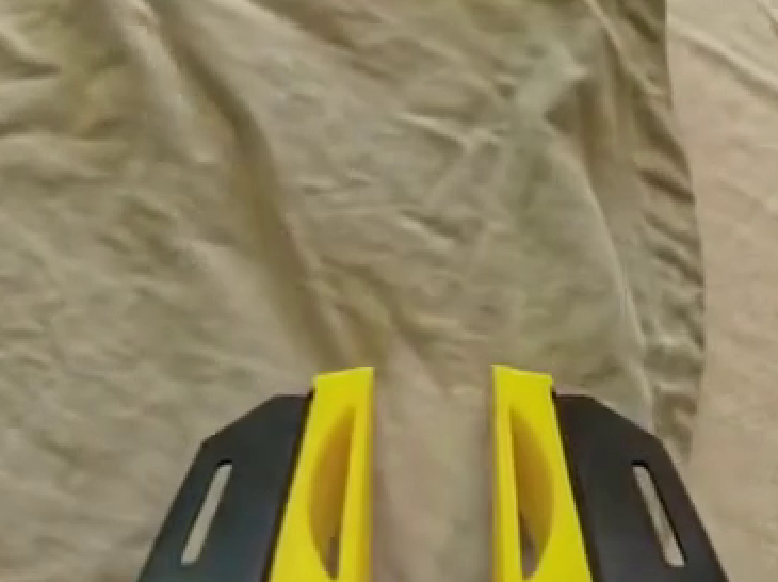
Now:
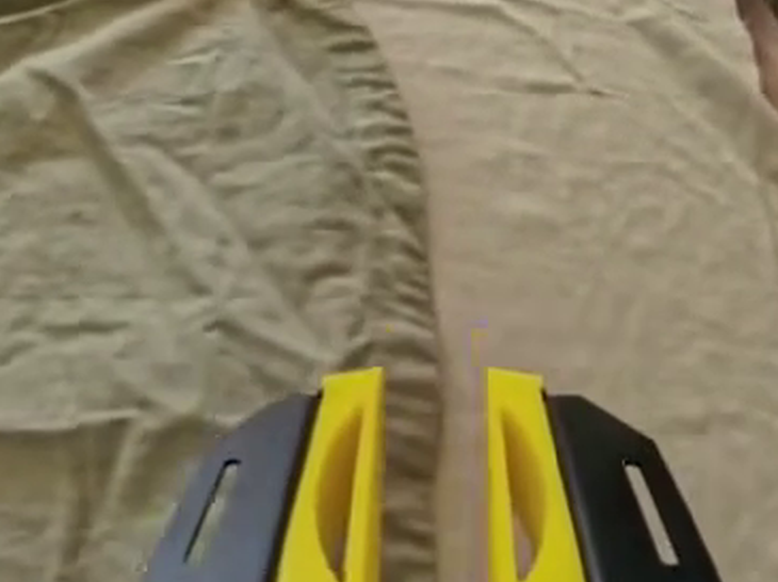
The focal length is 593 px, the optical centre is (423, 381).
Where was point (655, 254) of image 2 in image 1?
out of view
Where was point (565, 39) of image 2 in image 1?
out of view
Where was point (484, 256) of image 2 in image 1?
[756, 528]
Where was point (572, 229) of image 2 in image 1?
out of view
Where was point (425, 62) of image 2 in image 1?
[762, 201]
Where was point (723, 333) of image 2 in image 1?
out of view
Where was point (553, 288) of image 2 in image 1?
out of view
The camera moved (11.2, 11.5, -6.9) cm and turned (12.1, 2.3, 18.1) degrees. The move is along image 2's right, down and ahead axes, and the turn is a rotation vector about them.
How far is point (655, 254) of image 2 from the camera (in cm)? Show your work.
In image 1: out of view, so can't triangulate
Depth by eye ≈ 28.1 cm
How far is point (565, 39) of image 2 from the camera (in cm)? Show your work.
In image 1: out of view, so can't triangulate
Depth by eye ≈ 33.7 cm
